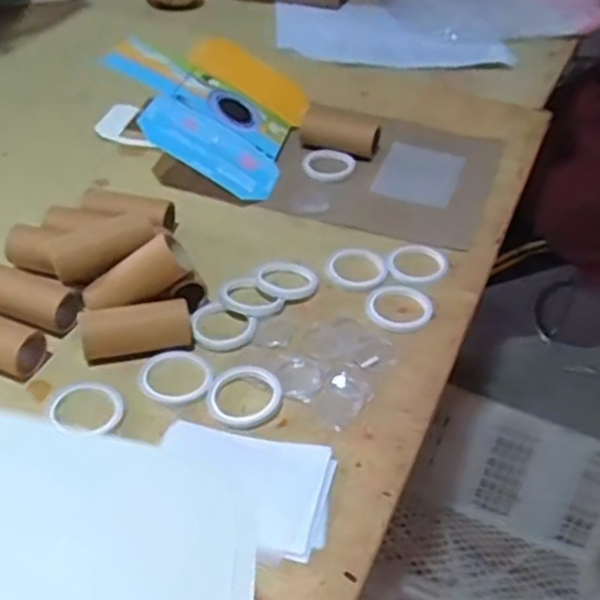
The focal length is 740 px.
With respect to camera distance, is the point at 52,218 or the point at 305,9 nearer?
the point at 52,218

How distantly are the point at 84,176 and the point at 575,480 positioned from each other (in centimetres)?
77.4

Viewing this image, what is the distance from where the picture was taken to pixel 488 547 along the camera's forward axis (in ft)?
3.31

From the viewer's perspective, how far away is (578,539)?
1038mm

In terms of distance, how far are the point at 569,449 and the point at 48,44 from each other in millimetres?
850

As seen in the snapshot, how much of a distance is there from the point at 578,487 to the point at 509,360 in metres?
0.64

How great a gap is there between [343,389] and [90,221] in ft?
0.78

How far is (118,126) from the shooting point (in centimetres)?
72.9

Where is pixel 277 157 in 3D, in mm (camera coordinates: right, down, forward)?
(-22, -133, 702)

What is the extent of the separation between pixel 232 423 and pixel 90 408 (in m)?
0.09

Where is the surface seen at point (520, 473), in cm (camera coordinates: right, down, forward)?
(31.3, 24.9, 105.3)

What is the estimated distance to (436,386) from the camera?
49.5 cm

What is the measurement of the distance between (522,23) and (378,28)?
0.658ft

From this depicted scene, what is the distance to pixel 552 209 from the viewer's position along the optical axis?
1.30 m

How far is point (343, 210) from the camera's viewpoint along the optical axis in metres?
0.66

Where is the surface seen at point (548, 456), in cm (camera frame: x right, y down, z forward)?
(34.7, 22.0, 103.9)

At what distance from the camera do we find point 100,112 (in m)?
0.76

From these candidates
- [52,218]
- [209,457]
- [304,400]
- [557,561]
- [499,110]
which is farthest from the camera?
[557,561]

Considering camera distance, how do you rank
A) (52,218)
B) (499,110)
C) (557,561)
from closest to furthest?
(52,218) → (499,110) → (557,561)

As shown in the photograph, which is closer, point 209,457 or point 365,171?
point 209,457

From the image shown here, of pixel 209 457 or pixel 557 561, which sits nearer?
pixel 209 457

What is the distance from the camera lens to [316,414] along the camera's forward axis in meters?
0.47

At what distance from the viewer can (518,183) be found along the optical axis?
0.71 m
